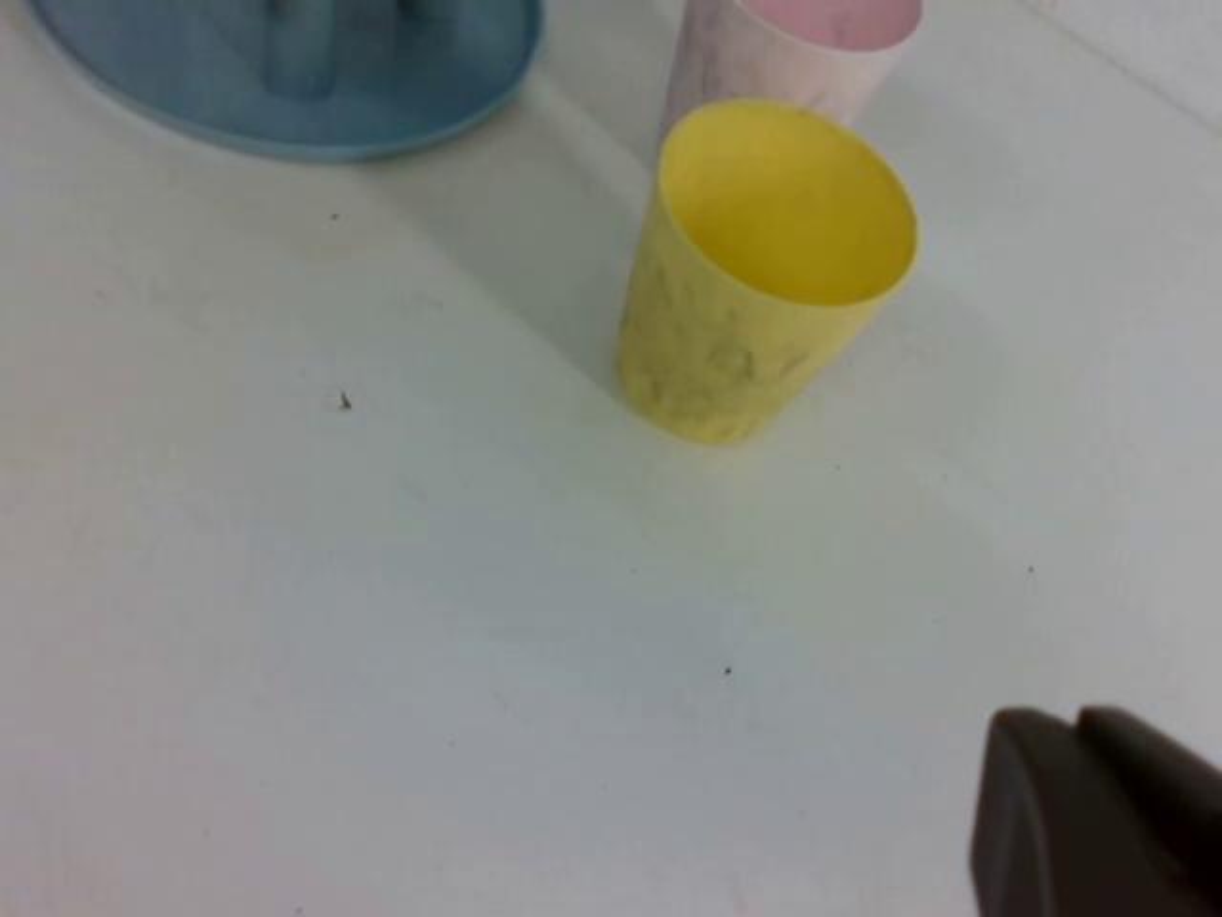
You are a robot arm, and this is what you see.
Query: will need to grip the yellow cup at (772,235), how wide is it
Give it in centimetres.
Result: 6.9
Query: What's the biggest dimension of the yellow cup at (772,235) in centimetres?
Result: 10.2
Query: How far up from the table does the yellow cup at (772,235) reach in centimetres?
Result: 8.5
